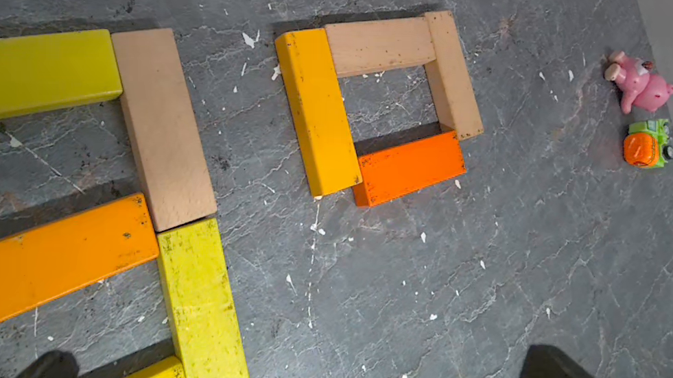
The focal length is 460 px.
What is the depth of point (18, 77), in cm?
19.2
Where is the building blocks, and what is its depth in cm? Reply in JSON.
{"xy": [28, 272], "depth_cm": 18.2}
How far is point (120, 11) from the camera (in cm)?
23.2
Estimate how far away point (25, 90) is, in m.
0.192
